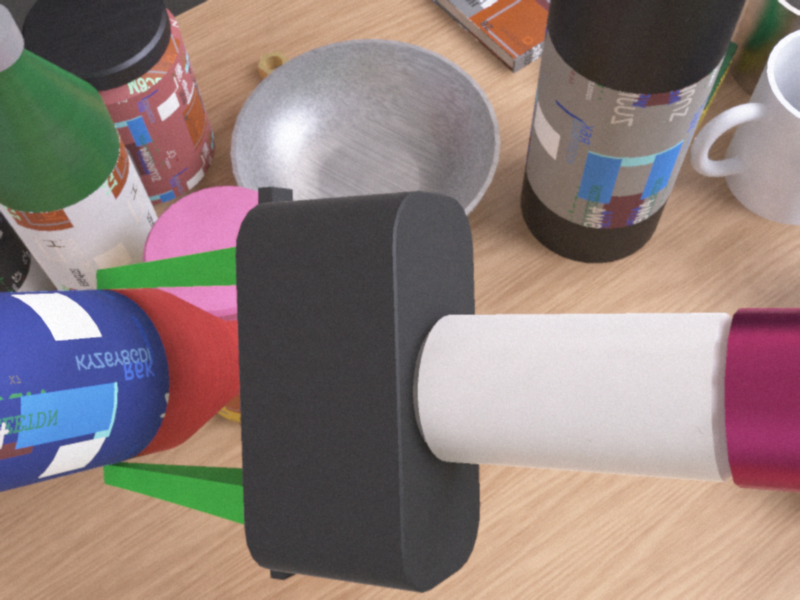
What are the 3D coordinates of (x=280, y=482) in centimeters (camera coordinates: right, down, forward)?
(-3.3, 5.0, 25.6)

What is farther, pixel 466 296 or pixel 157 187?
pixel 157 187

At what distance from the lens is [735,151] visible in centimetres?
57.7

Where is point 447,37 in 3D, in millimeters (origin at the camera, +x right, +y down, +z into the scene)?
(34, -187, 662)

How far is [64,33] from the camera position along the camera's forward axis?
50.7 centimetres

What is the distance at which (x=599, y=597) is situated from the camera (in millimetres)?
476

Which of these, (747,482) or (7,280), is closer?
(747,482)

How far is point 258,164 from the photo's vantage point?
58.4 cm

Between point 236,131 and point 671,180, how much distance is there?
0.26 metres

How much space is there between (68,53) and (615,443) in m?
0.40

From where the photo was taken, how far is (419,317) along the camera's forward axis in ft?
0.81

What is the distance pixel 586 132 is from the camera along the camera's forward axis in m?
0.47

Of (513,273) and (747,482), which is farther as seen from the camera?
(513,273)

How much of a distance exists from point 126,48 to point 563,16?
0.769 feet

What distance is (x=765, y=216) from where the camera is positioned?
581 millimetres

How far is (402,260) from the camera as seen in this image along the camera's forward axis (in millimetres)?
240

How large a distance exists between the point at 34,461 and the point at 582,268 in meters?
0.38
